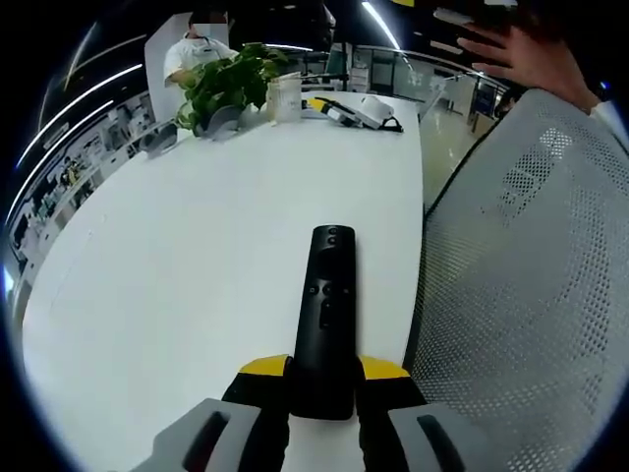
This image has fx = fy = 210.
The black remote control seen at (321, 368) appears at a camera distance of 3.8 in.
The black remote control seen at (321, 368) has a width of 1.3 in.
